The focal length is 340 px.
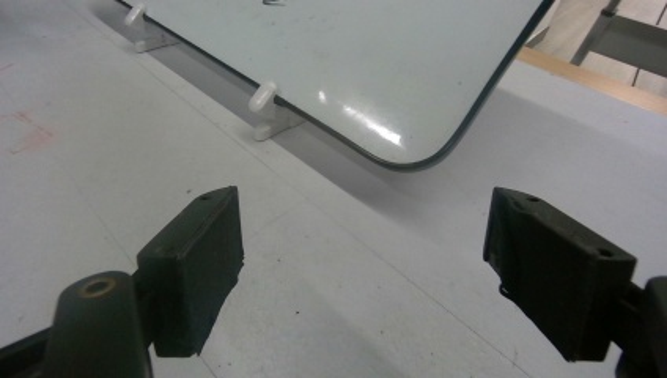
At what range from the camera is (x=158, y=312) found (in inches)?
2.61

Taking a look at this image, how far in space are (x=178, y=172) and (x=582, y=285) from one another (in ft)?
0.679

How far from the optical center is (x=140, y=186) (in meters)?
0.202

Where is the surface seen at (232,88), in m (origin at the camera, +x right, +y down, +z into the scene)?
(-0.082, -0.081, 0.279)

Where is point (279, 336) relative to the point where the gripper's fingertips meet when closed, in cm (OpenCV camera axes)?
(-3.2, 5.8, 3.8)

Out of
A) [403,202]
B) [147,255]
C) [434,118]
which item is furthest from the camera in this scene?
[403,202]

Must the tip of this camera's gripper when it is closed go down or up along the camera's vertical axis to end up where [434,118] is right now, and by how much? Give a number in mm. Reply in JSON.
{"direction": "up", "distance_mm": 43}

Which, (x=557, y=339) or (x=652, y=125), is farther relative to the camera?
(x=652, y=125)

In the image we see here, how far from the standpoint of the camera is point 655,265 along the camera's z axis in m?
0.192

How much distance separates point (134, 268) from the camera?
0.166 meters

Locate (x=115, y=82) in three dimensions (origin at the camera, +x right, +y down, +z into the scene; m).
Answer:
(-0.174, -0.085, 0.273)

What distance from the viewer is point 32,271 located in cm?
16.1

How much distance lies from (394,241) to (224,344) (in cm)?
9.8

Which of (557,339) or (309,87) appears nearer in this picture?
(557,339)

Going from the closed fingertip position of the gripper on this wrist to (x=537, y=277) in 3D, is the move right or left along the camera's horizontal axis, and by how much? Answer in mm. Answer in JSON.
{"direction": "right", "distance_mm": 38}

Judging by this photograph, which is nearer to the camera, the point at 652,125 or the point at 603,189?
the point at 603,189

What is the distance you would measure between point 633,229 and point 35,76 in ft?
1.444

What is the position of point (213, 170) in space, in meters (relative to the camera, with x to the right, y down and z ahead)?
(-0.075, -0.011, 0.215)

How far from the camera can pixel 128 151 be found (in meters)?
0.220

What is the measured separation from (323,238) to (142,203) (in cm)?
10.5

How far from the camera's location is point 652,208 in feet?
0.736

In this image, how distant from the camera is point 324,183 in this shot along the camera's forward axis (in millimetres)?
215

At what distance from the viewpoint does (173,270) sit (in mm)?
64

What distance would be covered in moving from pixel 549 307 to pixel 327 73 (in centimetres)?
17.4

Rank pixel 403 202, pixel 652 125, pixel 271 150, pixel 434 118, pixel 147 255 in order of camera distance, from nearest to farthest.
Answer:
pixel 147 255
pixel 434 118
pixel 403 202
pixel 271 150
pixel 652 125

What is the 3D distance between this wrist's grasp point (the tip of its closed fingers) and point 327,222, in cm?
8.4

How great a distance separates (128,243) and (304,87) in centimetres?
13.3
